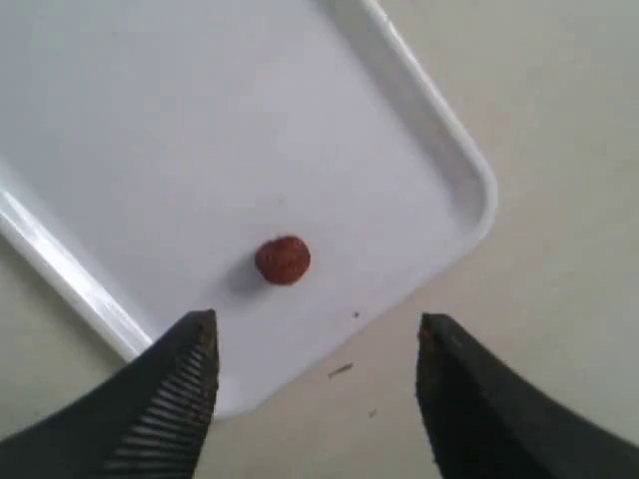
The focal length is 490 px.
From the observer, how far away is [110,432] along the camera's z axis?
2.68 inches

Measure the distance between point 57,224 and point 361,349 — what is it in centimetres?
16.0

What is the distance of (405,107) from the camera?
23.7 centimetres

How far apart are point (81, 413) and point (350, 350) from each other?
0.644 feet

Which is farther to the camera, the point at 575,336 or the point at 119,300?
the point at 575,336

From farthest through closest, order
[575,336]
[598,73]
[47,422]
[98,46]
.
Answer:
[575,336]
[598,73]
[98,46]
[47,422]

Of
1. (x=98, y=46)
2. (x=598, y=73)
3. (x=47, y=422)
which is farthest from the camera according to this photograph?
(x=598, y=73)

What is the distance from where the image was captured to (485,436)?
8.0 cm

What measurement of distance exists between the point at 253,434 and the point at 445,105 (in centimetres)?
19.4

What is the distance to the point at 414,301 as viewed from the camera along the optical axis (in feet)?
0.844

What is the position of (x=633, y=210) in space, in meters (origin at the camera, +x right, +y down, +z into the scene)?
(0.167, -0.004, 0.263)

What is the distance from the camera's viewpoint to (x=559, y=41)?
24.4 centimetres

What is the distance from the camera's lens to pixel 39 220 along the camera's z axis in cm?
22.4

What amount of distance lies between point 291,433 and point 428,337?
0.593ft

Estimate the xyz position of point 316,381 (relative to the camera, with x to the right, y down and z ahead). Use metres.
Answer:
(-0.001, 0.086, 0.259)

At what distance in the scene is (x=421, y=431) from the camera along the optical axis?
0.892 feet

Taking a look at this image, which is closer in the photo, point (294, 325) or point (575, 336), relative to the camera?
point (294, 325)

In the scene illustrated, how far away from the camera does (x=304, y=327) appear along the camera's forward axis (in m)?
0.249

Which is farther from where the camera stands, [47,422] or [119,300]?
[119,300]

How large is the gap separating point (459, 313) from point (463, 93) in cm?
11.4

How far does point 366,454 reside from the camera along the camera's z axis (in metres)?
0.271

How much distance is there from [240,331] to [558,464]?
0.199 m

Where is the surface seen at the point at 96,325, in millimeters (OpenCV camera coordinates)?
(-103, 51, 231)
